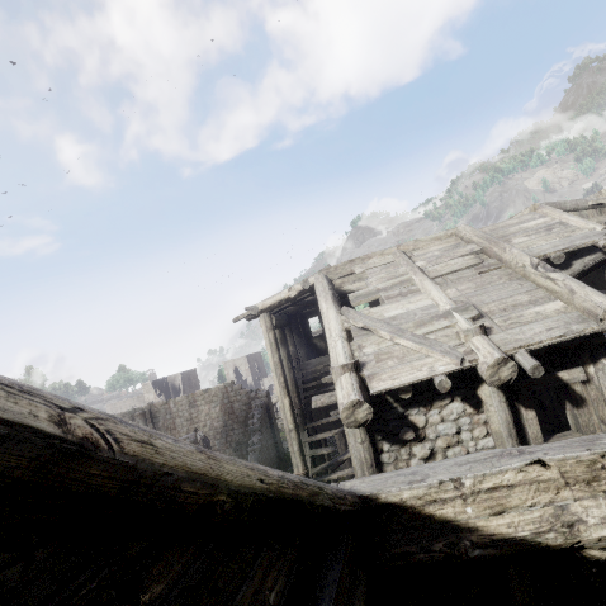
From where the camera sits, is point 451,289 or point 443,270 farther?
point 443,270

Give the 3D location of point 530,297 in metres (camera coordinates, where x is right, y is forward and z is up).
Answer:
(4.73, 8.35, 0.12)

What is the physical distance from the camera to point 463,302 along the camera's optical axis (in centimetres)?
897

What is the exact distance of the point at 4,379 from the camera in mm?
1168

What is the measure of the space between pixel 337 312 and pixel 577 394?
5.22 metres

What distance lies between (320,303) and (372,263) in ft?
7.66

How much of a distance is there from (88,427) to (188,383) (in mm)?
65953

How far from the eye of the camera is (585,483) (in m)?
3.44

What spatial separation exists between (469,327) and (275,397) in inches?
1698

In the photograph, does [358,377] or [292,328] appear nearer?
[358,377]

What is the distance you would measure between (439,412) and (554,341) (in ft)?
7.74

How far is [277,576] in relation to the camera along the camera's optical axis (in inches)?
92.9

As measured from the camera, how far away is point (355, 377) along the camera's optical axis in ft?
24.9

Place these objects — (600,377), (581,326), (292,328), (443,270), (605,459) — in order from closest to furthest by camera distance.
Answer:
(605,459) → (581,326) → (600,377) → (443,270) → (292,328)

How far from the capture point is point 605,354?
7525 millimetres

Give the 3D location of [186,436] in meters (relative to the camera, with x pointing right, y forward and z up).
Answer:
(-5.15, 18.40, -5.97)

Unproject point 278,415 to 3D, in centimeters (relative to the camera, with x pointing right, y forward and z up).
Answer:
(-299, 5118, -1399)

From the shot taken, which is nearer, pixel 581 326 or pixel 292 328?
pixel 581 326

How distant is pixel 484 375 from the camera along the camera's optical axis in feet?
22.5

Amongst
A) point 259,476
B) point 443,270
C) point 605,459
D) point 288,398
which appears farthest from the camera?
point 288,398

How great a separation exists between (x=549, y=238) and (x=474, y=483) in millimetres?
9029

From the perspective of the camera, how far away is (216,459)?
1.90 m

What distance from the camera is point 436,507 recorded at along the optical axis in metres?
3.73
